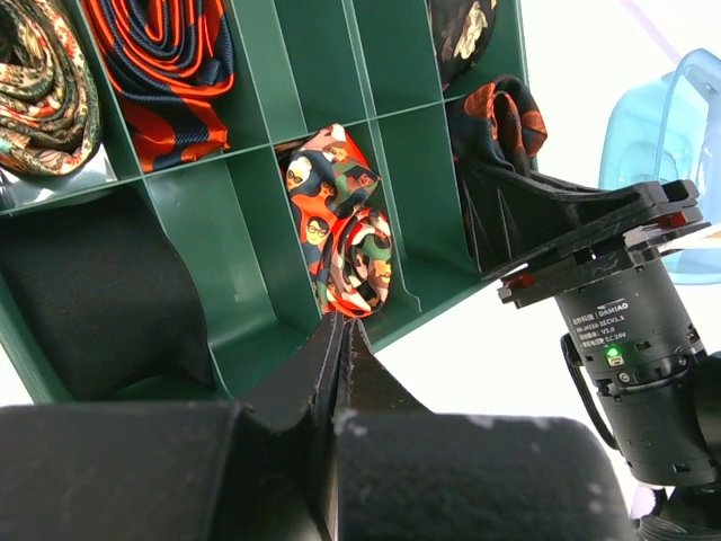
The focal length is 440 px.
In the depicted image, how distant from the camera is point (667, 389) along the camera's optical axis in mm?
208

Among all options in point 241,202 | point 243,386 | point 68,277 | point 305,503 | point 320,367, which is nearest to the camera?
point 305,503

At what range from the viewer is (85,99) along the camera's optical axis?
6.69 inches

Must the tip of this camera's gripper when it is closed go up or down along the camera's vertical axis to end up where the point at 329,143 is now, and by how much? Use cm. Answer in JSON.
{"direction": "up", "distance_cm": 8.1}

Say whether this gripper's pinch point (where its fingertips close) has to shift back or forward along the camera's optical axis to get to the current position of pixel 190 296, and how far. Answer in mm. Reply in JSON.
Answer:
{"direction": "forward", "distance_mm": 33}

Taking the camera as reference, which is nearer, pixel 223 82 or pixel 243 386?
pixel 223 82

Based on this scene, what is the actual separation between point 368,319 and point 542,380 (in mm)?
333

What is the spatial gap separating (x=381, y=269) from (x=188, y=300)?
10.7 cm

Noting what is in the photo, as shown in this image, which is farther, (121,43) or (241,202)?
(241,202)

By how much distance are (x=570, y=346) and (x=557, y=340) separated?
28.5 centimetres

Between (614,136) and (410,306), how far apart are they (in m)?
0.40

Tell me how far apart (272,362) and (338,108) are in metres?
0.15

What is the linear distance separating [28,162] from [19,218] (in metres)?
0.03

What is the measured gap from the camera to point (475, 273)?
291mm

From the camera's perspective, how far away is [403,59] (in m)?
0.27

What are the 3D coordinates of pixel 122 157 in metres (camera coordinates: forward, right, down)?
(0.187, -0.100, -0.050)

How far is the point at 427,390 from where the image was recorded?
0.39 m

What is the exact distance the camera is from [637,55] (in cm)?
53.5

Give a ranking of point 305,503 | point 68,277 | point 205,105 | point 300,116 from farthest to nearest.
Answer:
point 300,116, point 205,105, point 68,277, point 305,503

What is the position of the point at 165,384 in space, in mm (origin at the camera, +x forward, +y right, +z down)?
(222, -97, 55)

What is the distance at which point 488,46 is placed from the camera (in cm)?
29.2

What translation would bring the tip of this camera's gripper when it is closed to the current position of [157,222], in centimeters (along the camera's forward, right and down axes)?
(3.5, -7.9, -3.9)

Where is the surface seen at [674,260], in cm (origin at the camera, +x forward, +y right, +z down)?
(63.5, 45.8, -2.1)

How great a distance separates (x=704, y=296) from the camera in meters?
0.69

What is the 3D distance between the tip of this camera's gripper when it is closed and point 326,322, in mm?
16

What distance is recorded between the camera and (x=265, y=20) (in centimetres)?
26.4

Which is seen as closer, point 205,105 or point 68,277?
point 68,277
